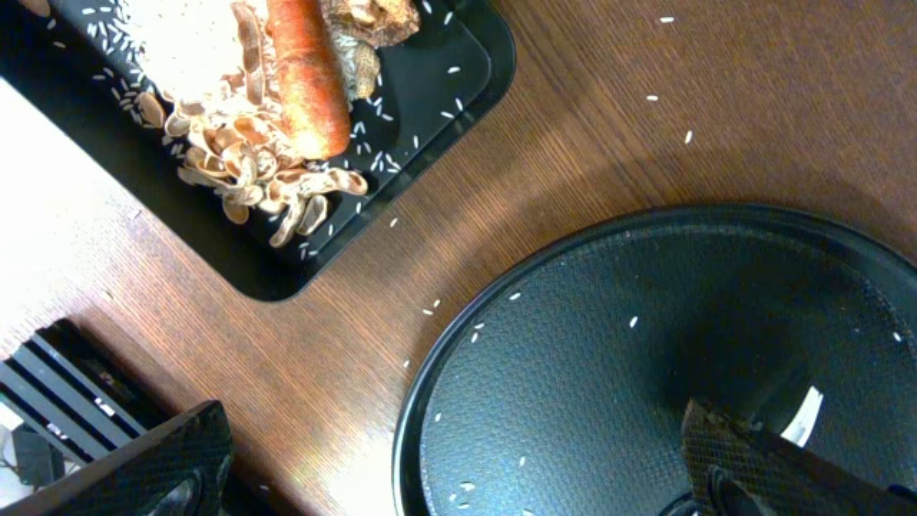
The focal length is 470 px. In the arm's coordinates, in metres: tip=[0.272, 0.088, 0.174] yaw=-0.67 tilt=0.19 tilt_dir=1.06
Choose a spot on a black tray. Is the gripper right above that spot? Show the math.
Black tray: at (49, 70)
Going straight down, the gripper lands at: (469, 234)
Offset right in the picture ≈ -0.229 m
Offset up in the picture ≈ 0.089 m
Picture right, in the arm's axes = (cos(yaw), sin(yaw)) = (cos(-0.67), sin(-0.67)) = (0.784, -0.621)
Picture up, in the arm's axes = (-sin(yaw), cos(yaw)) = (0.621, 0.784)
Move = offset right * picture right + offset up * picture up = -0.229 * (0.784, -0.621) + 0.089 * (0.621, 0.784) = (-0.124, 0.212) m
Goal = tip + move = (0.272, 0.088) + (-0.124, 0.212) = (0.148, 0.300) m
Distance to move = sqrt((-0.124)^2 + 0.212^2) = 0.246 m
Lined up (within 0.02 m)? 0.246 >= 0.02, so no
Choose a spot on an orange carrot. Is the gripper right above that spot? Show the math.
Orange carrot: at (313, 98)
Going straight down, the gripper lands at: (469, 234)
Offset right in the picture ≈ -0.073 m
Offset up in the picture ≈ 0.073 m
Picture right, in the arm's axes = (cos(yaw), sin(yaw)) = (cos(-0.67), sin(-0.67)) = (0.784, -0.621)
Picture up, in the arm's axes = (-sin(yaw), cos(yaw)) = (0.621, 0.784)
Move = offset right * picture right + offset up * picture up = -0.073 * (0.784, -0.621) + 0.073 * (0.621, 0.784) = (-0.012, 0.103) m
Goal = tip + move = (0.272, 0.088) + (-0.012, 0.103) = (0.260, 0.191) m
Distance to move = sqrt((-0.012)^2 + 0.103^2) = 0.104 m
Lined up (within 0.02 m)? 0.104 >= 0.02, so no
